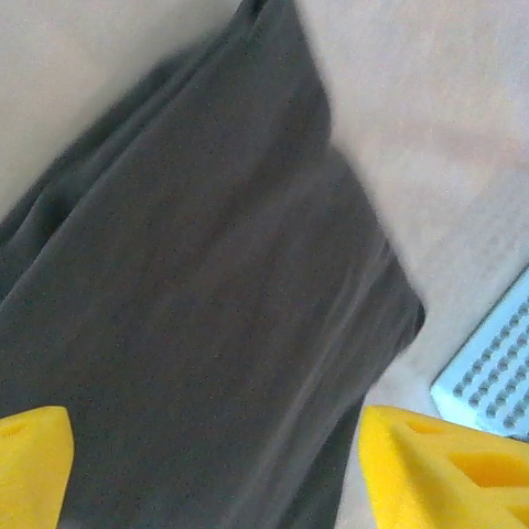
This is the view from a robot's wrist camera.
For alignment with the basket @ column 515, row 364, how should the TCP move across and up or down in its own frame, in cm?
right by 28.7 cm and down by 18.8 cm
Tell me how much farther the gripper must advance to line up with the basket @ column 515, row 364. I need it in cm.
25.3 cm
